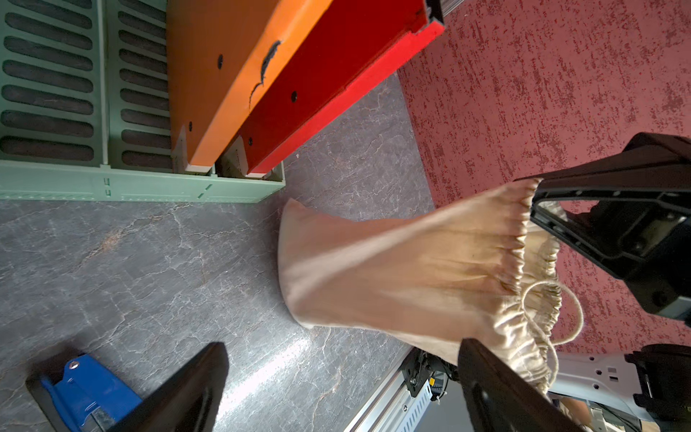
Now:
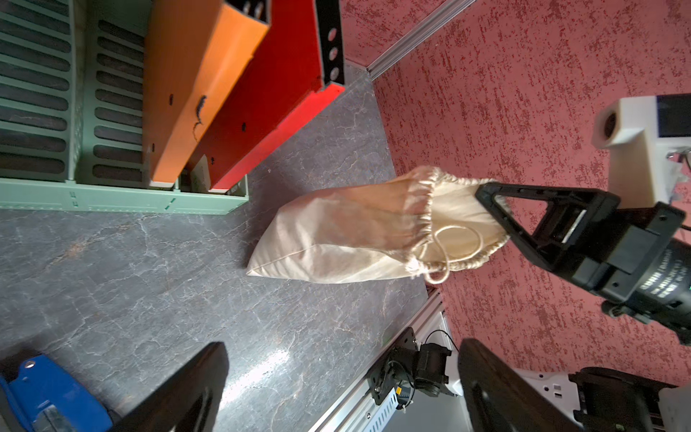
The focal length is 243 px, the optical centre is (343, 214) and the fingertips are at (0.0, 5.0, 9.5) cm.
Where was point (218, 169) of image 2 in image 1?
[258, 150]
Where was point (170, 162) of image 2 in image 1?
[212, 140]
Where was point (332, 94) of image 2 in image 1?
[426, 38]
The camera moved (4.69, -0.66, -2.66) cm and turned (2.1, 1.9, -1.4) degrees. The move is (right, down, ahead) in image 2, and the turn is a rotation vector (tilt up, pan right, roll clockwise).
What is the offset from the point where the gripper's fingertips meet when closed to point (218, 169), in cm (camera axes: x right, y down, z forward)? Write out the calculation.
Match in image 1: (258, 150)
Lens distortion: small
With the camera's turn undone = (258, 150) rotated by (-2.1, -1.9, 1.4) degrees = (251, 157)
Parallax in x = 251 - 218 = 33 px
Pixels from centre = 251 - 343 = -92 px
Depth = (focal length × move right - pixels from centre × move ahead) / parallax = (243 × 4.69 - (-92) × (-2.66)) / 33 = (1139.67 - 244.72) / 33 = 894.95 / 33 = 27.1 cm
Right of the camera ≈ -13.9 cm
Down from the camera ≈ -4.8 cm
Offset = (right, down, depth) - fingertips = (-13.9, -4.8, 27.1) - (0.0, 5.0, 9.5) = (-13.9, -9.8, 17.6) cm
Is that point where the fingertips would close? no
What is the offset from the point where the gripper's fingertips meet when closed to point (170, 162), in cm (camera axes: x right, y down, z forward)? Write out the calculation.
Match in image 1: (212, 140)
Lens distortion: small
With the camera's turn undone = (212, 140) rotated by (-2.1, -1.9, 1.4) degrees = (205, 145)
Parallax in x = 205 - 170 = 35 px
Pixels from centre = 205 - 343 = -138 px
Depth = (focal length × move right - pixels from centre × move ahead) / parallax = (243 × 4.69 - (-138) × (-2.66)) / 35 = (1139.67 - 367.08) / 35 = 772.59 / 35 = 22.1 cm
Right of the camera ≈ -15.7 cm
Down from the camera ≈ -4.5 cm
Offset = (right, down, depth) - fingertips = (-15.7, -4.5, 22.1) - (0.0, 5.0, 9.5) = (-15.7, -9.5, 12.6) cm
Is that point where the fingertips would close? no
